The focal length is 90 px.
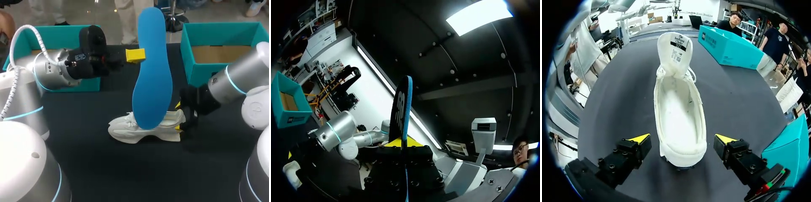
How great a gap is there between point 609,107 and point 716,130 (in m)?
0.328

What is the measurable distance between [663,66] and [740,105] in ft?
0.818

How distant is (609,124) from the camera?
0.189 metres

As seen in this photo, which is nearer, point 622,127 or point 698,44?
point 622,127

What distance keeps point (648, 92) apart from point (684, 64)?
15.5 centimetres

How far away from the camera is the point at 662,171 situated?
5.66 inches

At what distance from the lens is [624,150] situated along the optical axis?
0.062m

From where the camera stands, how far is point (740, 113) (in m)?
0.228

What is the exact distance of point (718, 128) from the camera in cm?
20.3

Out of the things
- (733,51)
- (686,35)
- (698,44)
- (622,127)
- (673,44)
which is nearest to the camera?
(673,44)

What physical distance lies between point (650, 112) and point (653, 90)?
0.075m

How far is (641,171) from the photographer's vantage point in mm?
138

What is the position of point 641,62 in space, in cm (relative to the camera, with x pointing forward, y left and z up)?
(35.1, 19.4, 19.1)

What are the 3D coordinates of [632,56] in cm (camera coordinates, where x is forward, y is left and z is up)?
(40.1, 29.8, 27.5)

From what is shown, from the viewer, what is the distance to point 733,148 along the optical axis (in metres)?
0.063

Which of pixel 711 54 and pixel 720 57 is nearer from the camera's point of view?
pixel 720 57

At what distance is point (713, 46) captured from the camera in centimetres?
37.9

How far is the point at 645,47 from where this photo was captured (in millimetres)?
476

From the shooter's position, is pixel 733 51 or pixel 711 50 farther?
pixel 711 50

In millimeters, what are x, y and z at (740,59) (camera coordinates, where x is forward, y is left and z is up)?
(335, -289, 222)

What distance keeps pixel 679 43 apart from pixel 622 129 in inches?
9.33

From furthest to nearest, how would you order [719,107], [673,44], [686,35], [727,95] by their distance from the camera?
1. [686,35]
2. [727,95]
3. [719,107]
4. [673,44]

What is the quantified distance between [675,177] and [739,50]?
506mm
